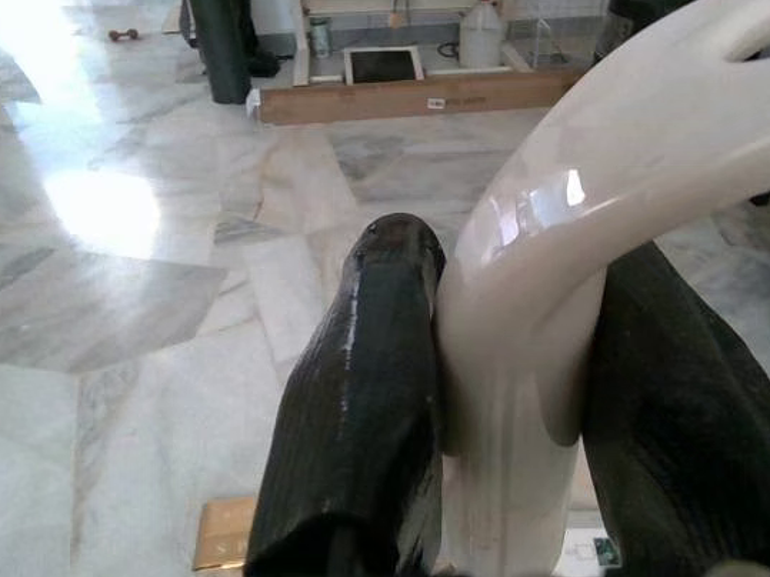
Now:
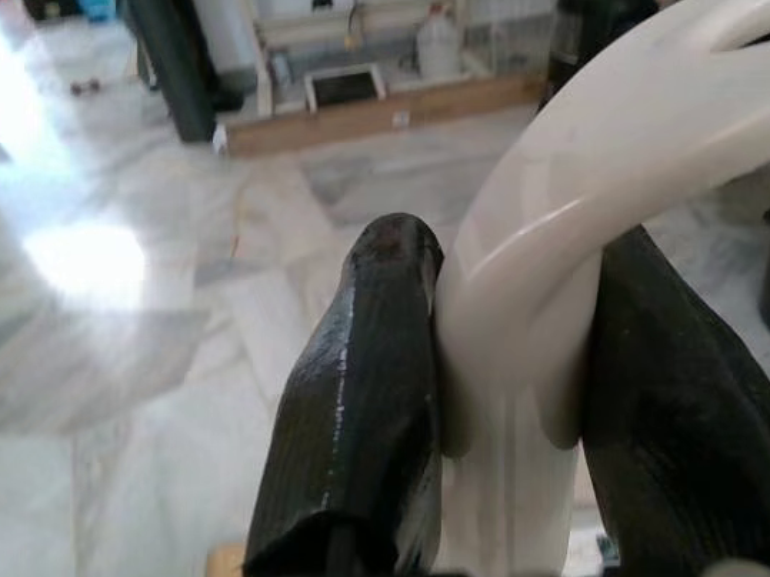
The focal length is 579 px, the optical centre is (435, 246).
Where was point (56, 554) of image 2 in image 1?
[55, 487]
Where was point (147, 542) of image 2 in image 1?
[145, 487]
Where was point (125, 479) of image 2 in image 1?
[128, 423]
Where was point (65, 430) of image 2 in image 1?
[73, 368]
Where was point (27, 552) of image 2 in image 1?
[27, 481]
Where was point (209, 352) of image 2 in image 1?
[223, 309]
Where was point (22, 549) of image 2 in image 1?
[22, 477]
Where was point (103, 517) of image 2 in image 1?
[104, 457]
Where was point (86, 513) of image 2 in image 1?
[87, 451]
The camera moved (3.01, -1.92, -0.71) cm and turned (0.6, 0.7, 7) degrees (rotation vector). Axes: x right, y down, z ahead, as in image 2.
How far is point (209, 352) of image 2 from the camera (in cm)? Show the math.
Match in image 1: (223, 309)
Lens distortion: small
With the camera's turn undone = (223, 309) rotated by (-0.6, -0.7, -7) degrees = (224, 341)
Parallax in x = 224 - 209 = 15 px
Pixels from centre = 224 - 435 = -211 px
Depth = (focal length · move right - pixels from centre · move ahead) / parallax = (579 · 3.01 - (-211) · (-0.71)) / 15 = (1742.79 - 149.81) / 15 = 1592.98 / 15 = 106.2 cm
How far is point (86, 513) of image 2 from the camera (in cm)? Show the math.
Match in image 1: (87, 451)
Lens distortion: small
With the camera's turn undone = (87, 451) rotated by (-0.6, -0.7, -7) degrees = (104, 501)
Parallax in x = 104 - 86 = 18 px
Pixels from centre = 104 - 435 = -331 px
Depth = (focal length · move right - pixels from centre · move ahead) / parallax = (579 · 3.01 - (-331) · (-0.71)) / 18 = (1742.79 - 235.01) / 18 = 1507.78 / 18 = 83.8 cm
